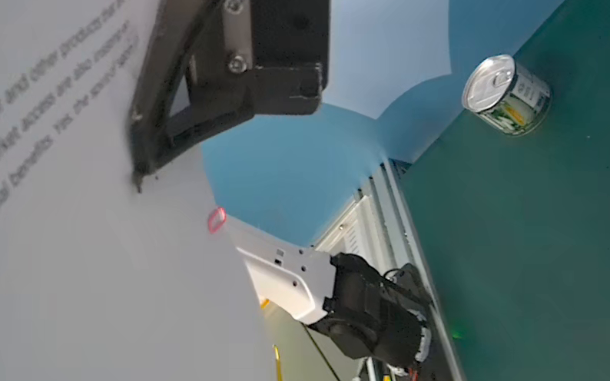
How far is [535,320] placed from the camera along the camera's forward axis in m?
0.56

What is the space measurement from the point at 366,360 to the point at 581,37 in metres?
0.46

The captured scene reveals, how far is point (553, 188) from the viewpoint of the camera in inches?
23.82

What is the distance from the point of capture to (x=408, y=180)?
0.83 metres

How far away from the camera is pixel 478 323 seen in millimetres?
612

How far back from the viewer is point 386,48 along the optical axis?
2.611 feet

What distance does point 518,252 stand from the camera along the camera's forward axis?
1.988ft

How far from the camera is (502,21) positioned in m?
0.75

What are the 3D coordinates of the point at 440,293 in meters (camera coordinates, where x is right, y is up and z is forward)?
(0.158, -0.113, 0.679)

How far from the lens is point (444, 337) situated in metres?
0.64

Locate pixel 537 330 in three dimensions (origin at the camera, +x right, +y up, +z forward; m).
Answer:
(0.215, -0.121, 0.550)

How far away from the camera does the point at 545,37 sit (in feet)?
2.35

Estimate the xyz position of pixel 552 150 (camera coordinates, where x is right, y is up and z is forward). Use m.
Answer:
(0.270, 0.046, 0.627)
